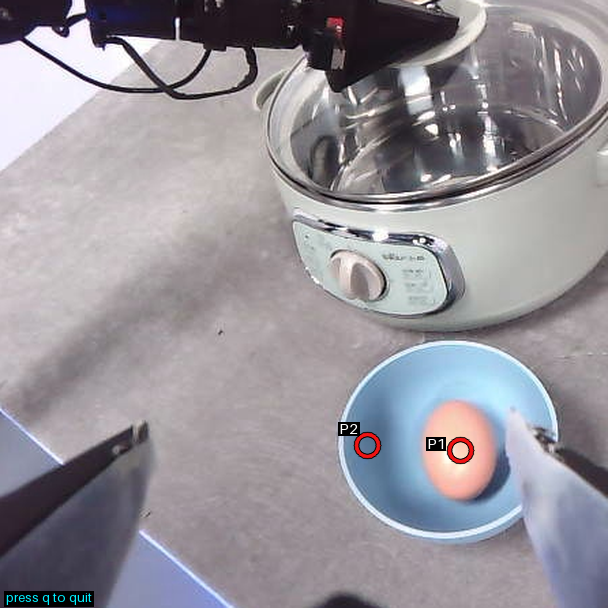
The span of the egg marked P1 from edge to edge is 43 millimetres.
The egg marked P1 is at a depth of 351 millimetres.
